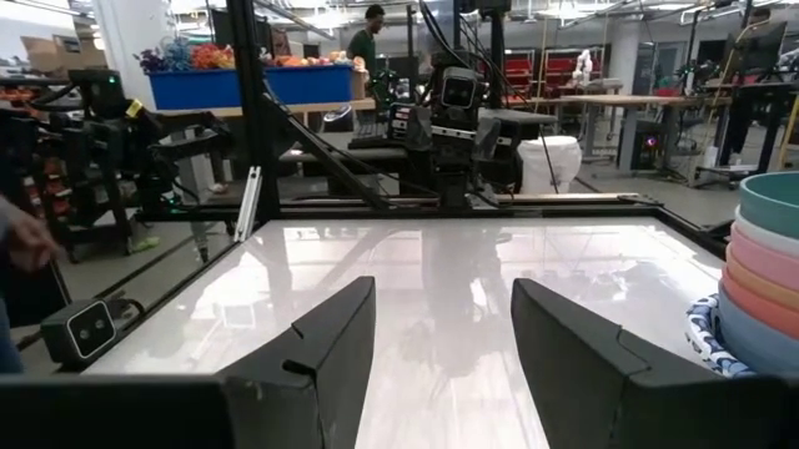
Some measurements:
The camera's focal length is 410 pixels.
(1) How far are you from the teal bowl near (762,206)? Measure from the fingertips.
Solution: About 267 millimetres
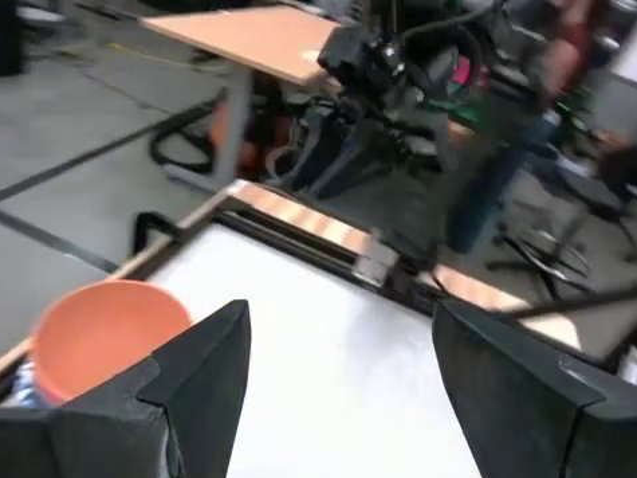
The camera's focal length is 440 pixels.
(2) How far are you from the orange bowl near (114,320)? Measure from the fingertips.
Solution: About 449 millimetres
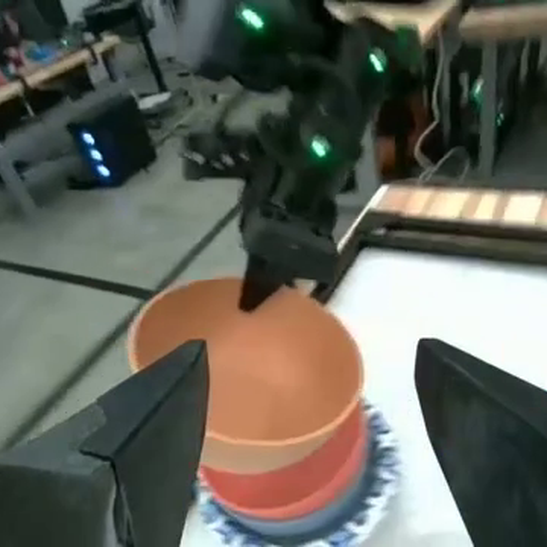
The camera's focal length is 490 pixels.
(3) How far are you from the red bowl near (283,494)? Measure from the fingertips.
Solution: About 304 millimetres
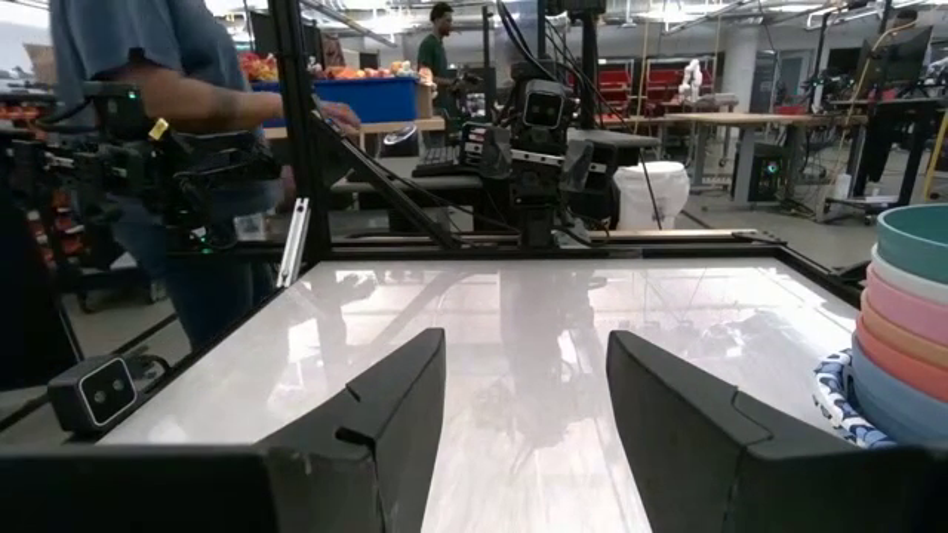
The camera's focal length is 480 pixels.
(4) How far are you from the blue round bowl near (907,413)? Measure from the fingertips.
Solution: About 293 millimetres
